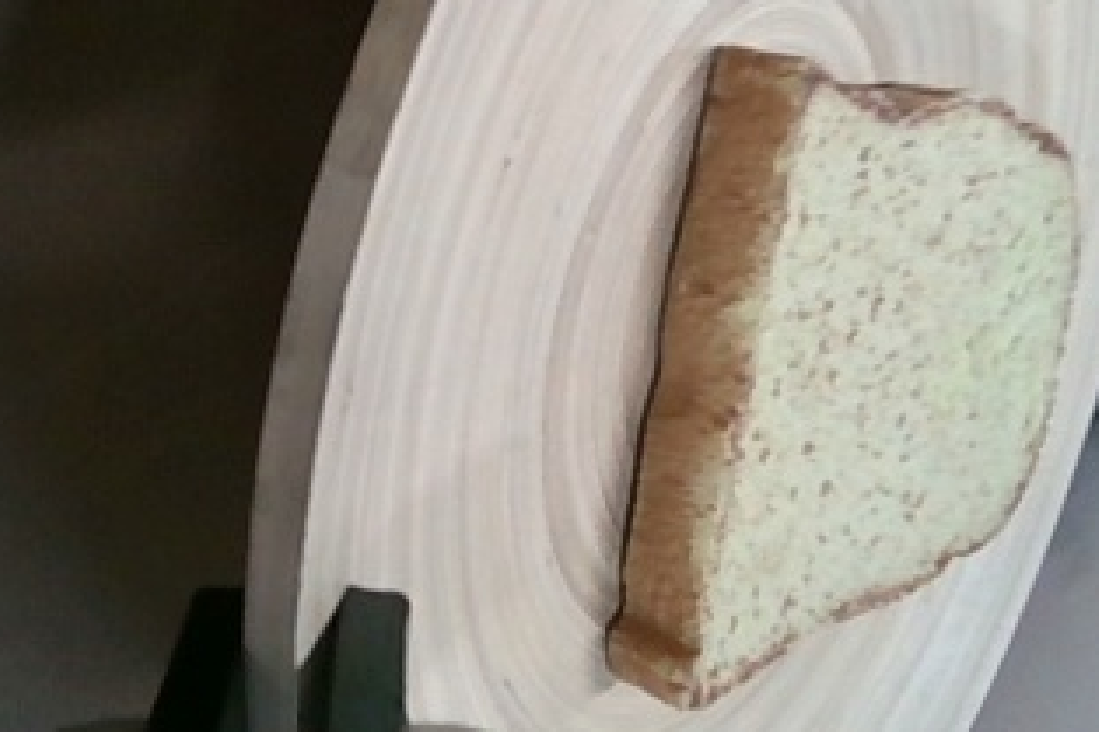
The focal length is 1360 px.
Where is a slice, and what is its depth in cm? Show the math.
Location: (869, 292)
Endpoints: (801, 636), (910, 90)
Apparent size = √((910 − 801)² + (636 − 90)²) = 557 px
True size ≈ 10.5 cm
Depth = focal length × true size / apparent size = 1360 × 10.5 / 557 = 25.6 cm
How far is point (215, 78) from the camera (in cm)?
16.8
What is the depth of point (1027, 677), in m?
0.506
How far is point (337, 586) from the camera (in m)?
0.144
